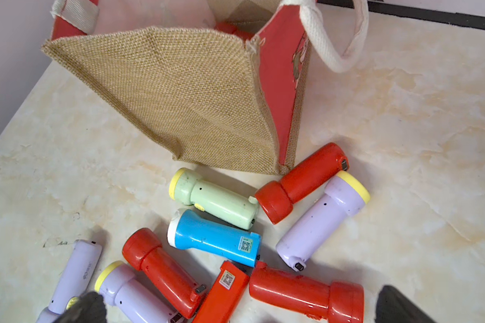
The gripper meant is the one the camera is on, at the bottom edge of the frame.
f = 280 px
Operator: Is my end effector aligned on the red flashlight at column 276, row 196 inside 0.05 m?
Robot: no
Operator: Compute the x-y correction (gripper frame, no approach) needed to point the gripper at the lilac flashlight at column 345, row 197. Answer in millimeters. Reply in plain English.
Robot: The sideways and vertical offset from the gripper's axis to the lilac flashlight at column 345, row 197 is 118 mm to the right and 101 mm down.
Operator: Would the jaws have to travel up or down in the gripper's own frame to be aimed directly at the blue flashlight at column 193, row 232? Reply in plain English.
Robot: In the gripper's own frame, pointing straight at the blue flashlight at column 193, row 232 requires the gripper to move down.
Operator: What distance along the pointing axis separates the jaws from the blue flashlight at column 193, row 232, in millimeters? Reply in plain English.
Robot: Counting only the direction the gripper points, the blue flashlight at column 193, row 232 is ahead of the jaw tips by 207 mm.
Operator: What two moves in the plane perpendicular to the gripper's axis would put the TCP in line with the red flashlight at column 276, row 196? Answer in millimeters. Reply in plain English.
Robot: The alignment correction needed for the red flashlight at column 276, row 196 in the gripper's own frame is 42 mm to the right and 111 mm down.
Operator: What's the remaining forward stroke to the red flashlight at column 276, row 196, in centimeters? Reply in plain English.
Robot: Only counting the approach direction, the red flashlight at column 276, row 196 is forward of the fingertip plane by 21.6 cm.
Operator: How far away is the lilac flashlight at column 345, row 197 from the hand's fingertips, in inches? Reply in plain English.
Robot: Right now, the lilac flashlight at column 345, row 197 is 9.9 in from the gripper tips.
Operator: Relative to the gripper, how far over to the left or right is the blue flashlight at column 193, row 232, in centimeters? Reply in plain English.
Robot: To be in line with the blue flashlight at column 193, row 232, the fingertips should slide 6.1 cm to the left.
